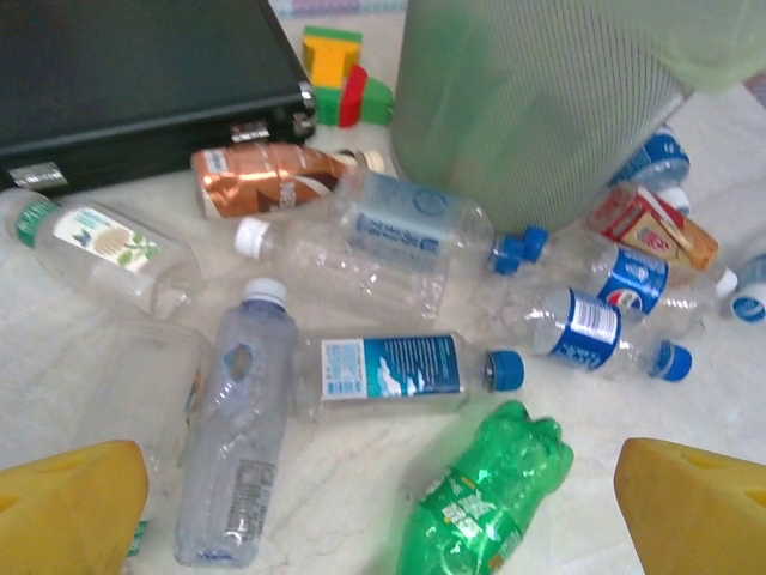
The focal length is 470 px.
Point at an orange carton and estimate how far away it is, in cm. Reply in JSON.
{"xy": [652, 228], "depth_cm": 39.0}
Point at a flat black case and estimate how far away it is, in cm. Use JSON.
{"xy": [120, 72], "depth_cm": 39.3}
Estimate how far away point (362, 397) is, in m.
0.30
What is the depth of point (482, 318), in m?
0.40
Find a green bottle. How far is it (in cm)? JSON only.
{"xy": [478, 503], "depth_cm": 26.9}
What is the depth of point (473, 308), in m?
0.40
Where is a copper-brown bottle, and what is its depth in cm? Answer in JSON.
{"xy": [256, 179], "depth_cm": 37.0}
